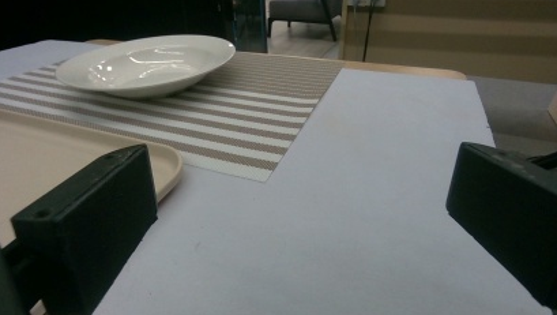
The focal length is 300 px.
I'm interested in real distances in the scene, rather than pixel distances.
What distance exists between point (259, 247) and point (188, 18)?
1.46 m

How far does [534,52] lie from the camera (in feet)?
4.14

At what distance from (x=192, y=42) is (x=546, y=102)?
7.757 feet

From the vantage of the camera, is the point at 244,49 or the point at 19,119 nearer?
the point at 19,119

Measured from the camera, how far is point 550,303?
2.42 inches

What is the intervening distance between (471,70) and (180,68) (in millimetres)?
1444

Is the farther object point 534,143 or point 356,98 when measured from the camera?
point 534,143

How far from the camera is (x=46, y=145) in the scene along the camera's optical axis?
27.0cm

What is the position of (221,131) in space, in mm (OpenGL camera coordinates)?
(-55, 25, -287)

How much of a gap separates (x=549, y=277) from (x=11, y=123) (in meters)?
0.42

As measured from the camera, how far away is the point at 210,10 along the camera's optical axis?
148.8cm

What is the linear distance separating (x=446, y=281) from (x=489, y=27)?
5.032ft

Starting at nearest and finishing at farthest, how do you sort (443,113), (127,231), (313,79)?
(127,231), (443,113), (313,79)

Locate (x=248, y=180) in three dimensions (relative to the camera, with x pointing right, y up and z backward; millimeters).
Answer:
(-23, -18, -225)

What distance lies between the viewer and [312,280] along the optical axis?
15.4 centimetres

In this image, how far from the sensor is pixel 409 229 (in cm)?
17.8

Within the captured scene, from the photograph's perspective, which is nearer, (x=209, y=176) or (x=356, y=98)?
(x=209, y=176)

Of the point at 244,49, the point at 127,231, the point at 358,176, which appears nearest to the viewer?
the point at 127,231

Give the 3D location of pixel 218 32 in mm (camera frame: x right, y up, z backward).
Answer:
(-319, 668, -1579)

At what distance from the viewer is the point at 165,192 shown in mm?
202

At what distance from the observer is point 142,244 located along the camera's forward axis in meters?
0.18

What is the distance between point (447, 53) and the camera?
4.517 feet

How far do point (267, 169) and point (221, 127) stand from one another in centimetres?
8.6
